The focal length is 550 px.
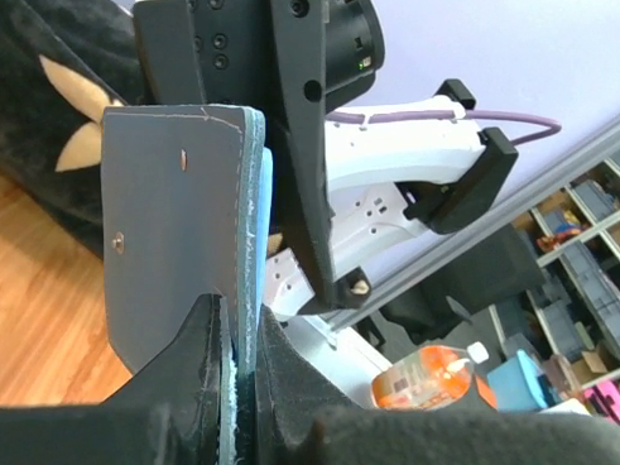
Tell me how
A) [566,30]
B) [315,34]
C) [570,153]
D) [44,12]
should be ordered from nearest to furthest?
[315,34]
[44,12]
[566,30]
[570,153]

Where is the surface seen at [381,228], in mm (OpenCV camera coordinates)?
(68, -4, 548)

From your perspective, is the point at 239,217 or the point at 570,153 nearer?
the point at 239,217

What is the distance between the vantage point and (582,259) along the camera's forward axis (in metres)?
5.048

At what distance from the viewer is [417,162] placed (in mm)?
449

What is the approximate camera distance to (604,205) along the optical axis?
17.451ft

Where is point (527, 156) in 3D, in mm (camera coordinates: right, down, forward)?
(321, -114, 860)

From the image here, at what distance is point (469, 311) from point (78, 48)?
2.312 meters

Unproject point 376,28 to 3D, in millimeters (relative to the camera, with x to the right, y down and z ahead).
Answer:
(35, -112, 306)

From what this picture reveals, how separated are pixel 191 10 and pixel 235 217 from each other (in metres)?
0.109

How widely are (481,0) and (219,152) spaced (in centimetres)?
73.1

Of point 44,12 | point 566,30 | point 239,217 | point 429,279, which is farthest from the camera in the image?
point 429,279

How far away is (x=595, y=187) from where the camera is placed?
552.9cm

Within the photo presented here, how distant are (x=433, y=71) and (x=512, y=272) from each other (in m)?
1.990

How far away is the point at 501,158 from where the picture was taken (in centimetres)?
46.5

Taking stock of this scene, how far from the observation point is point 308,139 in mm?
200

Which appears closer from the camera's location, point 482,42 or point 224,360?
point 224,360

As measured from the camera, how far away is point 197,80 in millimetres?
200

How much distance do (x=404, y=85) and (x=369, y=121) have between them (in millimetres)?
423

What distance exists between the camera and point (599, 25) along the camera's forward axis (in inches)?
30.29

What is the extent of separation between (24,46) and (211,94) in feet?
1.130

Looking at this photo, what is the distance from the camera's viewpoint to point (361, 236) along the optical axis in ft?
1.815

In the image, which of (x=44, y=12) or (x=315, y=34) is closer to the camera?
(x=315, y=34)
